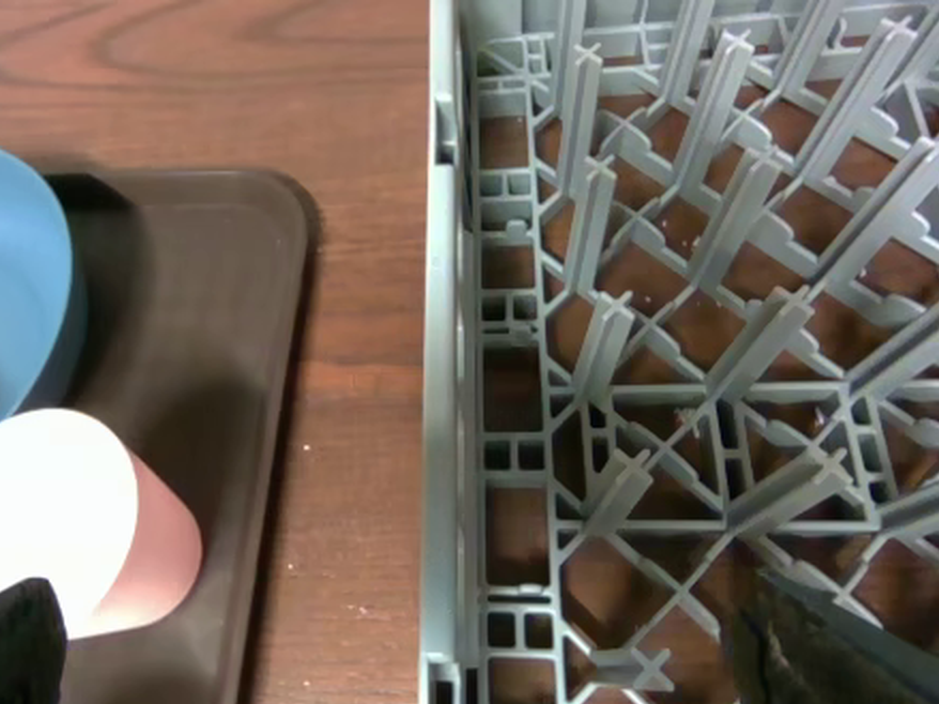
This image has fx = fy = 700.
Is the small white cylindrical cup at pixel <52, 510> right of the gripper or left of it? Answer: Going by the photo, left.
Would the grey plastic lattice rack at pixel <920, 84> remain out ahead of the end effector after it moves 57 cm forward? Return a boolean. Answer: False
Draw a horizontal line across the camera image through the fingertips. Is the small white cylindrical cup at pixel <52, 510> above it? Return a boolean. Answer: True.
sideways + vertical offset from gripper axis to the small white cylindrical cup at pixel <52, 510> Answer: Go 10.8 cm to the left and 6.0 cm down.
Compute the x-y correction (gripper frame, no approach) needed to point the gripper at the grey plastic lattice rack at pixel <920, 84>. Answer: To line the gripper up with the grey plastic lattice rack at pixel <920, 84> in its own frame, it should move 25.0 cm to the right and 6.4 cm up.
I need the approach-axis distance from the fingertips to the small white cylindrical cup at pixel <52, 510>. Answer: 11.4 cm forward.
